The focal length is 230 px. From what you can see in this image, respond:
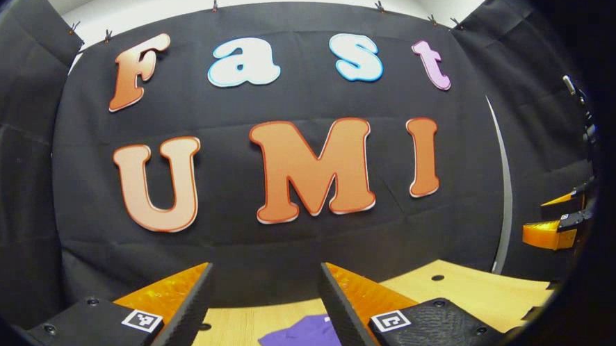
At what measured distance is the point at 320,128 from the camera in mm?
695

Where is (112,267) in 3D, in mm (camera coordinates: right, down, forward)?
(-686, 414, 503)

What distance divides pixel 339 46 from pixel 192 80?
565 mm

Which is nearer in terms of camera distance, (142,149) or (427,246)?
(142,149)

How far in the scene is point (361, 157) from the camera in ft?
2.31

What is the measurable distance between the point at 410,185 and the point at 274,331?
70.6 cm

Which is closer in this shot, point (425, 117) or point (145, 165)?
point (145, 165)

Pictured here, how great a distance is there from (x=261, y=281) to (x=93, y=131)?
898mm

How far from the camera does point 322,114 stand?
70.2 centimetres

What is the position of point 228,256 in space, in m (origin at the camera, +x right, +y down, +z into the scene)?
(-0.241, 0.306, 0.627)

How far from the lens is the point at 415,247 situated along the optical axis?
0.72m

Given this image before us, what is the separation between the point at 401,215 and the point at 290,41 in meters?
0.81

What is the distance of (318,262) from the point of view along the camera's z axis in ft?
2.26

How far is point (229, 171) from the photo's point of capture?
25.12 inches

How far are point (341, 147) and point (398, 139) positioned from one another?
0.701 ft

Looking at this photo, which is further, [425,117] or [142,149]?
[425,117]

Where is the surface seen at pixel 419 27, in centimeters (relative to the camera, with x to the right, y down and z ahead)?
(63.1, -81.9, 79.8)

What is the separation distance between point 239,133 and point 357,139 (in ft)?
1.23

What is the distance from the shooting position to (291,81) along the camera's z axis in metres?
0.69

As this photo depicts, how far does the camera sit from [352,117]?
0.70 meters

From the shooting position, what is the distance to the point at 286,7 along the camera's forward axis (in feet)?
2.32
